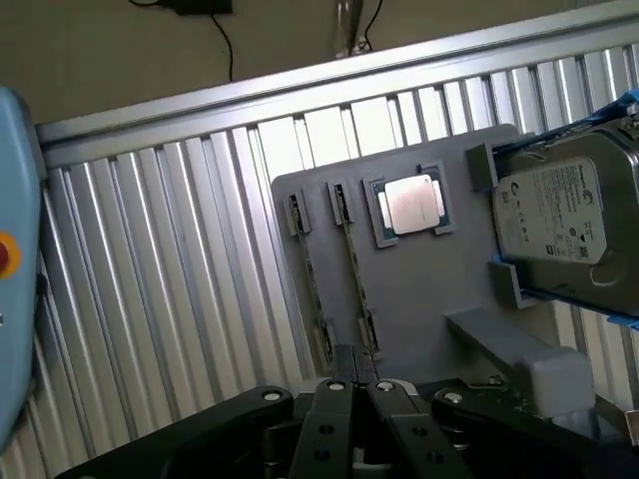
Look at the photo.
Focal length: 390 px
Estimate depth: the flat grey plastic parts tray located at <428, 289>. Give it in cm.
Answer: approximately 32.6 centimeters
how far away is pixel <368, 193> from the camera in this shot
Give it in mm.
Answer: approximately 310 millimeters
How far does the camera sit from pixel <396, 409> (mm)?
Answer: approximately 96 millimeters
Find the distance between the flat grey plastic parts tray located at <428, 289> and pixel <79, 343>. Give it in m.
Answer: approximately 0.302 meters
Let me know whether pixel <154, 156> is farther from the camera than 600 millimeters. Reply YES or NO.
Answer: NO
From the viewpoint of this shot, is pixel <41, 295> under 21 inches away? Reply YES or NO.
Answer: YES
